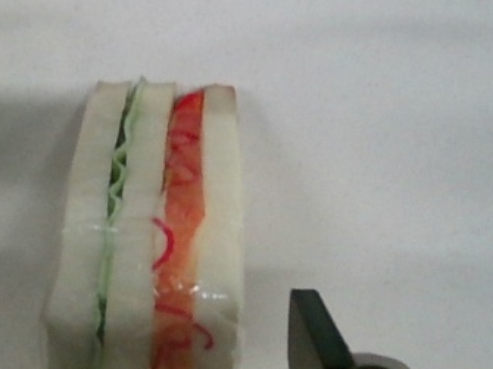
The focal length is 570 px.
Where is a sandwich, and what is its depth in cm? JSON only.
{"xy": [150, 255], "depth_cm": 13.4}
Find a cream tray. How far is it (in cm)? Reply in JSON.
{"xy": [408, 50], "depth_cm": 20.2}
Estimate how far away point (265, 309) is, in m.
0.209
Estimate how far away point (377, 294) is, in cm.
20.9
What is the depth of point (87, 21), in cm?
19.8
